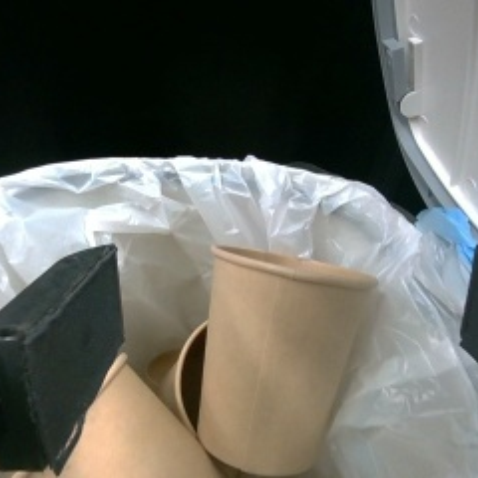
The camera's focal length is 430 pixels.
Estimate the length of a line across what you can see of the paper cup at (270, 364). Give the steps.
Real size ≈ 5.6 cm
Endpoints: (206, 354), (342, 376)
Size in pixels = √((342 - 206)² + (376 - 354)²) = 138 px
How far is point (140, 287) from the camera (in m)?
0.23
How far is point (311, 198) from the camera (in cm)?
23.0
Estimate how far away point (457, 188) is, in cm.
18.6
